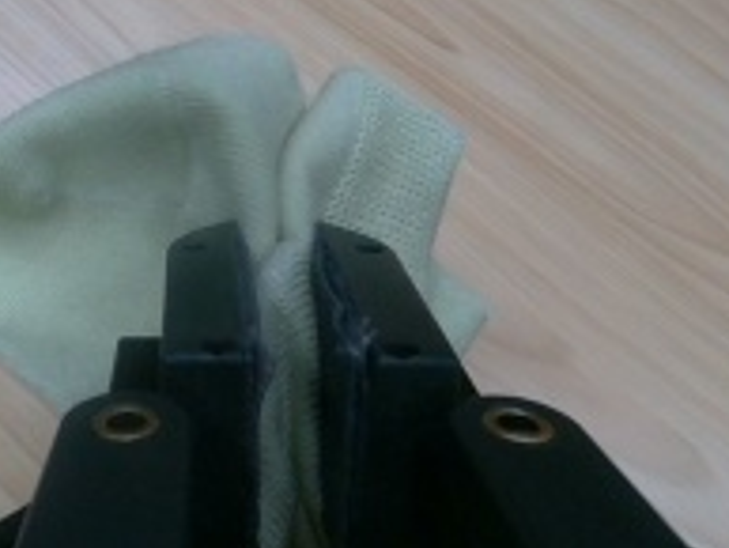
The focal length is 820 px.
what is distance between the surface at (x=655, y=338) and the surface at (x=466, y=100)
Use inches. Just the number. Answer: 3.2
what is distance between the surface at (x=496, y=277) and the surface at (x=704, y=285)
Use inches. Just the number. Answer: 2.4
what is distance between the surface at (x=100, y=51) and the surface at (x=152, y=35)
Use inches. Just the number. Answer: 0.6
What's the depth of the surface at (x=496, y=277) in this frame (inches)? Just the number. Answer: 9.0
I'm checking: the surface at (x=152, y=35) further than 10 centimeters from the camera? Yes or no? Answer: Yes
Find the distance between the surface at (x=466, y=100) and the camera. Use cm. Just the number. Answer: 24.8
